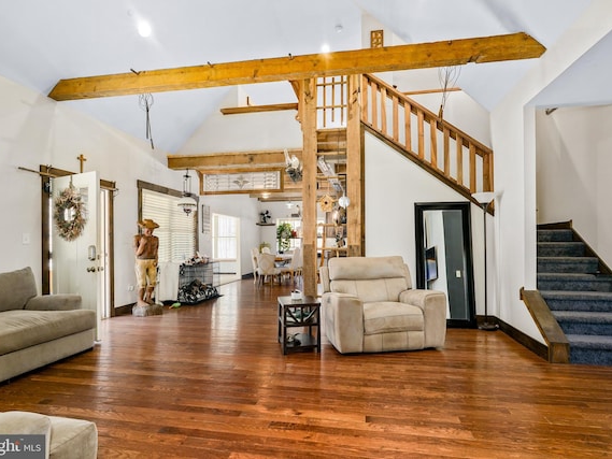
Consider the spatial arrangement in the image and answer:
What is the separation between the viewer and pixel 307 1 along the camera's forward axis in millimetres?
4623

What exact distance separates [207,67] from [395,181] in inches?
110

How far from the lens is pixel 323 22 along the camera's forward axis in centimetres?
507

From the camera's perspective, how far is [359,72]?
3.62 m

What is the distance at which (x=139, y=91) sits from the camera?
4.06m

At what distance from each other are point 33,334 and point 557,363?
4.62m

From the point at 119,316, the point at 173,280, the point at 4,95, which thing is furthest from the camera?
the point at 173,280

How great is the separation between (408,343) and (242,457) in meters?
2.13

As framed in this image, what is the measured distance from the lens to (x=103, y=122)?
210 inches

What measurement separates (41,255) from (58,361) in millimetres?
1516

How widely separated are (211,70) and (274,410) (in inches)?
133

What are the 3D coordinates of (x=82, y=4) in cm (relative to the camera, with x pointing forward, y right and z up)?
(371, -231, 233)

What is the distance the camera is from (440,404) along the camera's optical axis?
2.38m

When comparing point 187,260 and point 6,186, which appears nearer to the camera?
point 6,186

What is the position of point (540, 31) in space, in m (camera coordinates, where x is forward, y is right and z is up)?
(3.09, 2.10, 1.77)

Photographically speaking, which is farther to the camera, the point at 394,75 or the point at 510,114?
the point at 394,75

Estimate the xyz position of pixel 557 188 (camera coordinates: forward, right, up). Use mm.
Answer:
(5039, 3679, 595)

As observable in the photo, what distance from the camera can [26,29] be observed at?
12.0 ft

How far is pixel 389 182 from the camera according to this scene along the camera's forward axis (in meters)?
4.94

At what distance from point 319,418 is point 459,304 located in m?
3.12

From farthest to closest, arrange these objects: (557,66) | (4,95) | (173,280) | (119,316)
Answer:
1. (173,280)
2. (119,316)
3. (4,95)
4. (557,66)

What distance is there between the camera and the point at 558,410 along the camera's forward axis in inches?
89.8

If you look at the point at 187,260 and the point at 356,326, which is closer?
the point at 356,326
